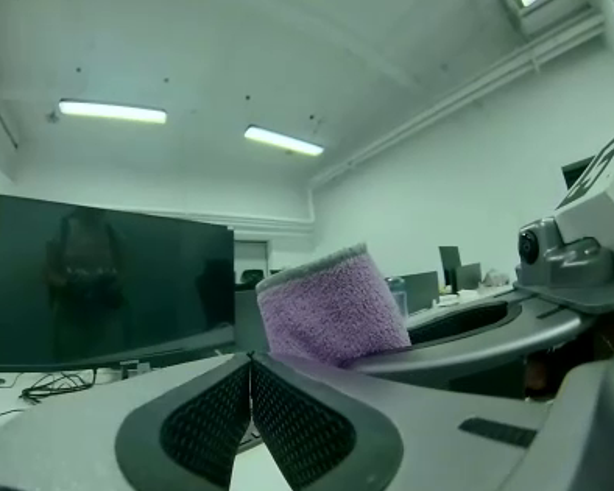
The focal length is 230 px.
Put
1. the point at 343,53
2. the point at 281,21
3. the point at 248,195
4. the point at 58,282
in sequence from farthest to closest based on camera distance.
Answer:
the point at 248,195, the point at 343,53, the point at 281,21, the point at 58,282

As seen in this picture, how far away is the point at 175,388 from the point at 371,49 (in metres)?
3.297

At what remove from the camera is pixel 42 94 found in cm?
142.5

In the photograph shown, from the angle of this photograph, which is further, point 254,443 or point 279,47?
point 279,47

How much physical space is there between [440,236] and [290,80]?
274.4cm

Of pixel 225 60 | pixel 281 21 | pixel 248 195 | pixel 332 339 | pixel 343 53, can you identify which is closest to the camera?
pixel 332 339

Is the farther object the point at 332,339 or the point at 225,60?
the point at 225,60

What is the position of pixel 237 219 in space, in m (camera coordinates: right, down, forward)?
(-1.143, -0.447, 3.791)

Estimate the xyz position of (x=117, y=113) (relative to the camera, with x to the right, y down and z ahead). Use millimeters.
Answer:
(-1931, -1446, 1749)

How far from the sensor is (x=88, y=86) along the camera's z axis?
170.2 cm

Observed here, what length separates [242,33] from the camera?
1848mm

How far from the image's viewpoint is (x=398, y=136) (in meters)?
3.318

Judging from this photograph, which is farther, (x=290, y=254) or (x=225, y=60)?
(x=290, y=254)

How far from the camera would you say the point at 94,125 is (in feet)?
7.417

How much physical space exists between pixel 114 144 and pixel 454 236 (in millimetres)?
5032

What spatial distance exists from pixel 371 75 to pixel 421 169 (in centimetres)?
140.9

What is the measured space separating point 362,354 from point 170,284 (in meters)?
0.544

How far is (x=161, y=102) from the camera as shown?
238.2 centimetres

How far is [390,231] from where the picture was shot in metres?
3.539

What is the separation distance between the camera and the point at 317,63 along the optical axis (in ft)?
7.948

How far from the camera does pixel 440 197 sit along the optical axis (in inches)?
119.95

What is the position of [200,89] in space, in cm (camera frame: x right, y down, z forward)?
(-124.8, -199.6, 240.4)

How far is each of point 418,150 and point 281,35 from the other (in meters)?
2.343
